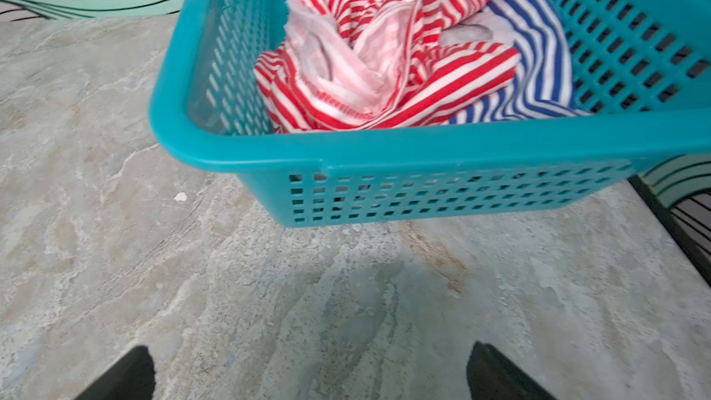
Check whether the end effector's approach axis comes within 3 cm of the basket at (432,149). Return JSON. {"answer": false}
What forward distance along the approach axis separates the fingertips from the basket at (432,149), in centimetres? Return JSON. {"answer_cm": 3.5}
